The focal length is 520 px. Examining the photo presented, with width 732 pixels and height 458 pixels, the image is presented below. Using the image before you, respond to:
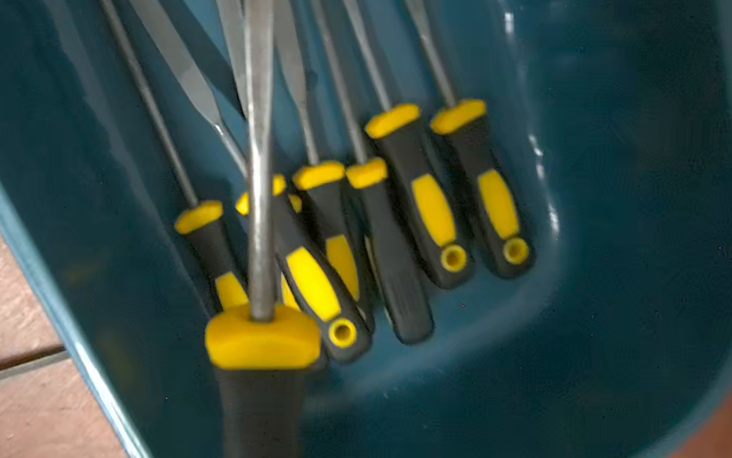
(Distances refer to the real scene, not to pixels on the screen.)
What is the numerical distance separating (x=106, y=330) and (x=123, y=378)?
12 mm

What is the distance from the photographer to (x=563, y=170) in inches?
7.54

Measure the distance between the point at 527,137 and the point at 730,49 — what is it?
69 mm

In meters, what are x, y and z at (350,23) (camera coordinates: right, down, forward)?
(-0.006, -0.061, 0.168)

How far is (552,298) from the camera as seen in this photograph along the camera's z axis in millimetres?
200

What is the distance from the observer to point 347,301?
172 millimetres

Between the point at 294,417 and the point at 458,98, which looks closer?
the point at 294,417

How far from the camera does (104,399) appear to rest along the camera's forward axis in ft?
0.368

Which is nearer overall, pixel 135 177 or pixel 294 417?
pixel 294 417

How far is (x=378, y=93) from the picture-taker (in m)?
0.174

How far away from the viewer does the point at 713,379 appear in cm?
15.2

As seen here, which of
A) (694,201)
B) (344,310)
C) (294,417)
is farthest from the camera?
(344,310)

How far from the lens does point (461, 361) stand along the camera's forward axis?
0.649ft

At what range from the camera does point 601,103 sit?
0.167 m

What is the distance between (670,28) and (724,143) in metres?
0.028

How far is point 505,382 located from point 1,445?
18.7cm

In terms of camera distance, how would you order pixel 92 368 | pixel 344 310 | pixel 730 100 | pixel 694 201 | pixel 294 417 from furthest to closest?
pixel 344 310
pixel 694 201
pixel 730 100
pixel 92 368
pixel 294 417

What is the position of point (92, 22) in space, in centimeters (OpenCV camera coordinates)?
(-8.5, -6.0, 14.9)

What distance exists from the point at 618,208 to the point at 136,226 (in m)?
0.152

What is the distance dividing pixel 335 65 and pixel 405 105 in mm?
26

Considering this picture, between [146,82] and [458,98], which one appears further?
[458,98]

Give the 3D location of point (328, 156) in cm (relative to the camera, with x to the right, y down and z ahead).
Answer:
(-1.4, -2.3, 17.5)

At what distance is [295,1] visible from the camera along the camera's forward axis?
0.162 meters
